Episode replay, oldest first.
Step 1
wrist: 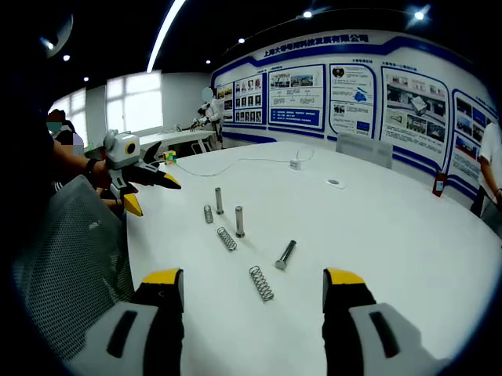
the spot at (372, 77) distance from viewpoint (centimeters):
122.4
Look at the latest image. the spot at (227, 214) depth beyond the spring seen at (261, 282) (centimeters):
15.2
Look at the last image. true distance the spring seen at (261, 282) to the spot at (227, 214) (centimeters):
18.2
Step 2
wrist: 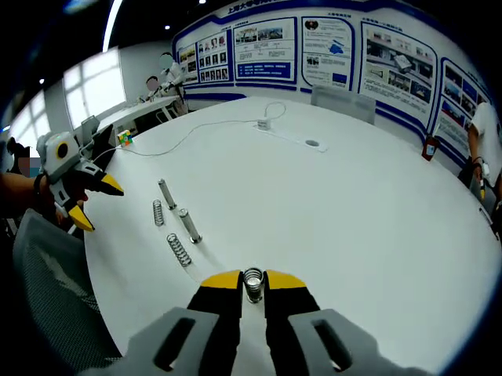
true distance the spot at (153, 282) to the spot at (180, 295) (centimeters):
4.3
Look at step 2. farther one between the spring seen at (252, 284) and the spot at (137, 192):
spot at (137, 192)
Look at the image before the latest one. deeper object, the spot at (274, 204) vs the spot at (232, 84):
spot at (232, 84)
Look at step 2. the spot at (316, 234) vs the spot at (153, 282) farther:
spot at (316, 234)
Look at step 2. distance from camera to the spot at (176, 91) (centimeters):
197.8
